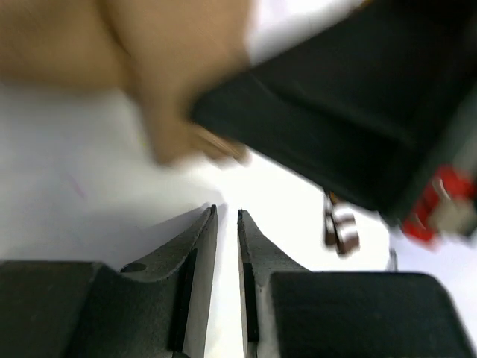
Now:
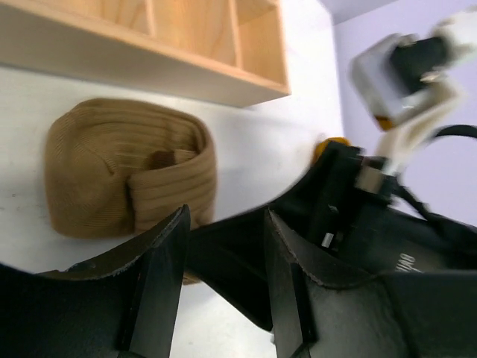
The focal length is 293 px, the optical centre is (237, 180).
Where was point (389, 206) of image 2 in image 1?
moved
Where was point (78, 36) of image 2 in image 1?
out of view
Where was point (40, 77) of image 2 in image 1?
out of view
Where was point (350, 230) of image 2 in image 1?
moved
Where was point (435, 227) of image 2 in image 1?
moved
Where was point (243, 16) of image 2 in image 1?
out of view
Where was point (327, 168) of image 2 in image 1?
moved
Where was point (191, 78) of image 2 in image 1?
out of view
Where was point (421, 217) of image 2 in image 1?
moved
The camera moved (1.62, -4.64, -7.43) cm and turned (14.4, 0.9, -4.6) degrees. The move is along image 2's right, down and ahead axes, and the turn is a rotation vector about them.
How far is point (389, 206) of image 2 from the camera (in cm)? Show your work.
In image 1: it moved, so can't triangulate
Depth by eye ~ 11.6 cm
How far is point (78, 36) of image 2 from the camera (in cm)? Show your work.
In image 1: out of view, so can't triangulate
Depth by eye ~ 12.8 cm
